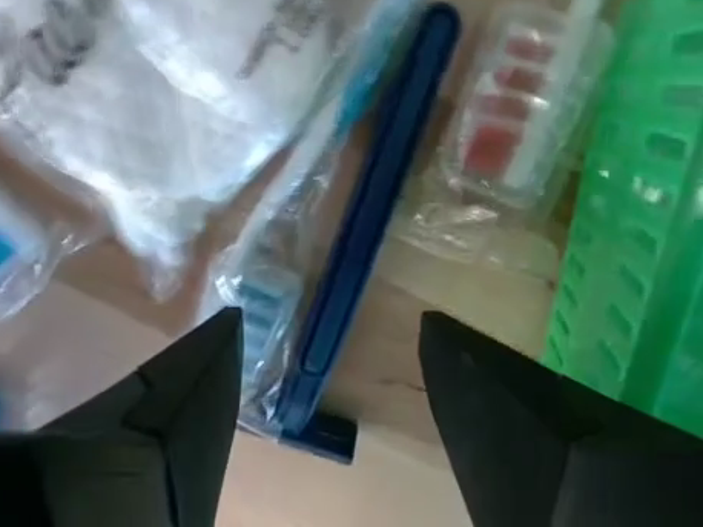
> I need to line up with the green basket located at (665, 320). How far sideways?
Approximately 5.1 cm to the right.
